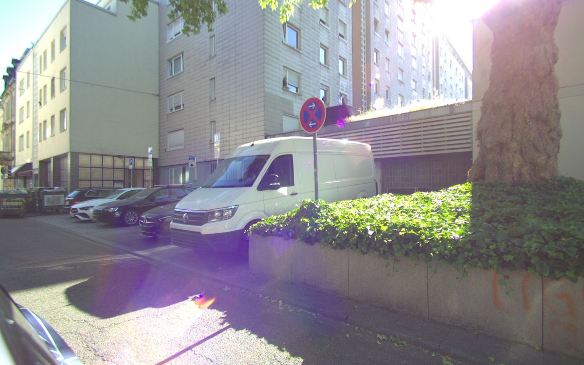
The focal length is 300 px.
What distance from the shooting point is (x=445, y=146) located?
1094cm

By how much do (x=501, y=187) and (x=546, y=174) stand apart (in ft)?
3.36

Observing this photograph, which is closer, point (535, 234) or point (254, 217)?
point (535, 234)

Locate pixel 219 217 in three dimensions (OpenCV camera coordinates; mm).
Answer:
(-1272, 664, 5686)

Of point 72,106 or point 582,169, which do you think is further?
point 72,106

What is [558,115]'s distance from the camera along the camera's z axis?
5620 millimetres

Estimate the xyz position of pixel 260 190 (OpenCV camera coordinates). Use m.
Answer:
(-0.54, 0.19, 6.07)

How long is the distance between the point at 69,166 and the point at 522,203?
934 inches

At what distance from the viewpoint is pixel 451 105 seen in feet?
35.4

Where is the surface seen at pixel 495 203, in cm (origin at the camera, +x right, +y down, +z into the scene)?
(301, 30, 439)

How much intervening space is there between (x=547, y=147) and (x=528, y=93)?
1.03 metres

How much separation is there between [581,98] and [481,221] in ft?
27.1

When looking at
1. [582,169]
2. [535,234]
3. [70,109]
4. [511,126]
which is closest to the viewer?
[535,234]

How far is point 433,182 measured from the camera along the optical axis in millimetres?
11993

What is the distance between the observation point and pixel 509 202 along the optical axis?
4.51m

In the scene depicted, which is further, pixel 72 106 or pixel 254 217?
pixel 72 106

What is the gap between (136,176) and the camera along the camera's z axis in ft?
90.1

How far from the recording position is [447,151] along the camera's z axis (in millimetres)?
10893

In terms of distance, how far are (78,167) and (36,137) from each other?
10559 mm

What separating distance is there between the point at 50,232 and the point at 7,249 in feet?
11.9

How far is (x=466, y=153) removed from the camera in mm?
11258

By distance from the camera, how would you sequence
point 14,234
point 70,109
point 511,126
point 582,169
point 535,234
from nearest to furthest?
point 535,234
point 511,126
point 582,169
point 14,234
point 70,109

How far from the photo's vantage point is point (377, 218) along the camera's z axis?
4.19 meters
